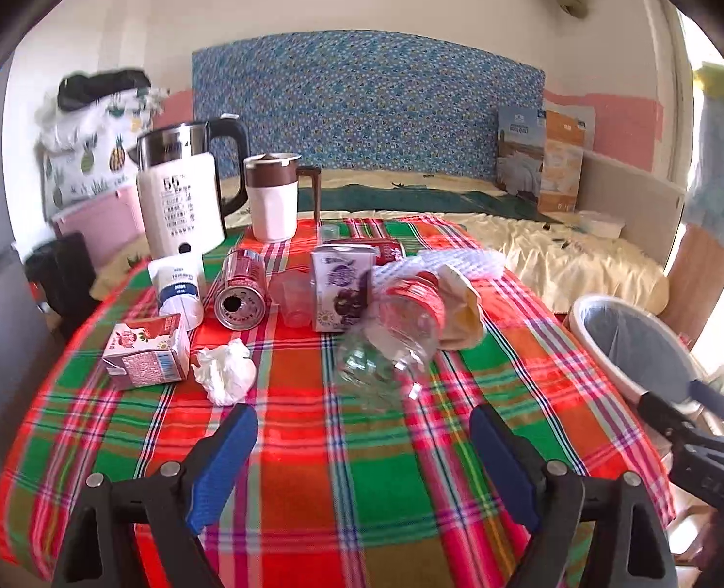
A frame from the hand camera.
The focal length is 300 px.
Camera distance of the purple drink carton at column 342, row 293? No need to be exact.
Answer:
Roughly 25 centimetres
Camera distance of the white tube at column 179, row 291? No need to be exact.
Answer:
Roughly 24 centimetres
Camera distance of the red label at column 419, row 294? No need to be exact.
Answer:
Roughly 22 centimetres
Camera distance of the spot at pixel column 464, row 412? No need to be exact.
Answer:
Roughly 19 centimetres
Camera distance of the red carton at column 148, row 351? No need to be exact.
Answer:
Roughly 18 centimetres
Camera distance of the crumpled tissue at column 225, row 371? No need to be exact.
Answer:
Roughly 18 centimetres
